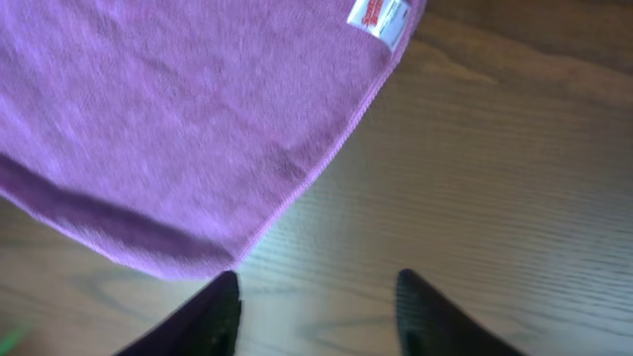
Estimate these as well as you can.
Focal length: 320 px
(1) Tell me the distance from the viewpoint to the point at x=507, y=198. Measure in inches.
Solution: Around 8 in
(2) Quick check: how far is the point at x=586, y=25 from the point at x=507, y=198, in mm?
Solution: Around 103 mm
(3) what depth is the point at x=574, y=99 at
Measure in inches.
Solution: Around 7 in
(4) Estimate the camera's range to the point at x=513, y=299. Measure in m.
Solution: Around 0.24 m
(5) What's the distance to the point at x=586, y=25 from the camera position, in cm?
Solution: Around 16 cm
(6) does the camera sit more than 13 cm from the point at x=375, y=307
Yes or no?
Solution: Yes
